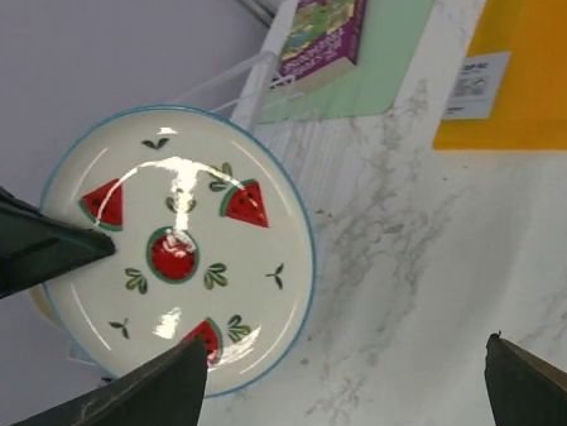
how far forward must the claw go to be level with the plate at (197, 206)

0.179 meters

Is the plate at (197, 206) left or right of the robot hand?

Left

